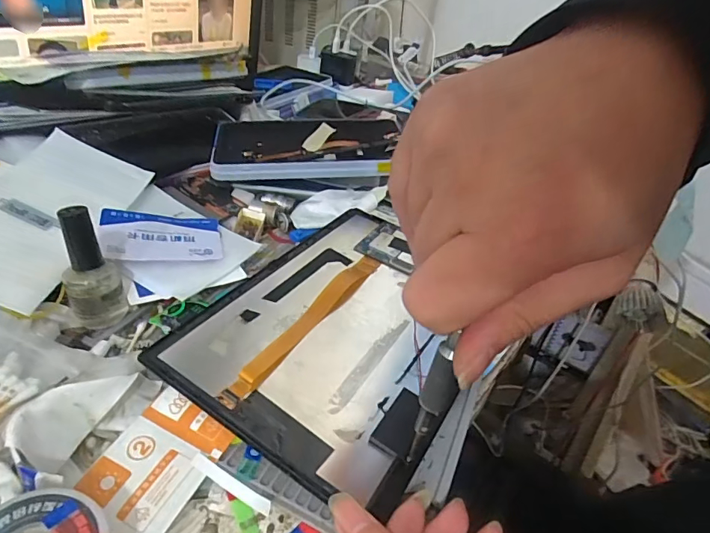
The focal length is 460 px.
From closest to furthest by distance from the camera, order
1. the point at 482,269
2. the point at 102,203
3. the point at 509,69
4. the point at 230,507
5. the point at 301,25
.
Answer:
the point at 482,269 < the point at 509,69 < the point at 230,507 < the point at 102,203 < the point at 301,25

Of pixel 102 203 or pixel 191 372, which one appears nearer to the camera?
pixel 191 372

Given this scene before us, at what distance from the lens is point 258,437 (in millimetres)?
229

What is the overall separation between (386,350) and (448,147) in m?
0.168

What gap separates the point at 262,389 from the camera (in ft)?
0.826

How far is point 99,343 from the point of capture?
26.5 centimetres

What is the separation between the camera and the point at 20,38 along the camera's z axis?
1.335ft

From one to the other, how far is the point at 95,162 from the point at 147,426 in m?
0.235

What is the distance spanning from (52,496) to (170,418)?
0.066 meters

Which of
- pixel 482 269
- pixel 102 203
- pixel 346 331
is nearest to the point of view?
pixel 482 269

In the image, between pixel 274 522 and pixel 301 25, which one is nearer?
pixel 274 522

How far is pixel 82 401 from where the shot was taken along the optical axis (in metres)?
0.220

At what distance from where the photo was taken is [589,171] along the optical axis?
0.135 meters

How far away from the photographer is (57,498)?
7.01 inches

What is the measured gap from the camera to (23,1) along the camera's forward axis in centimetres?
39.6

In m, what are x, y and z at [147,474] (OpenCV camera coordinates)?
(-0.099, 0.099, 0.213)

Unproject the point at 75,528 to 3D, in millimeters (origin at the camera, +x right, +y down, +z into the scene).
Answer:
(-107, 101, 170)

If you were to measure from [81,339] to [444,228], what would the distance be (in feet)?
0.777

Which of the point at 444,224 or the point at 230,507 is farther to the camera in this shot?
the point at 230,507

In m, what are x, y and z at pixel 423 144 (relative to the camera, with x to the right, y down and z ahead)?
(0.023, -0.042, 0.161)

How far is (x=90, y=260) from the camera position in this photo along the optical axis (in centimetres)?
27.1

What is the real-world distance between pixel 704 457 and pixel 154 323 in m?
0.973

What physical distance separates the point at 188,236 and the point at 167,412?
0.148 m
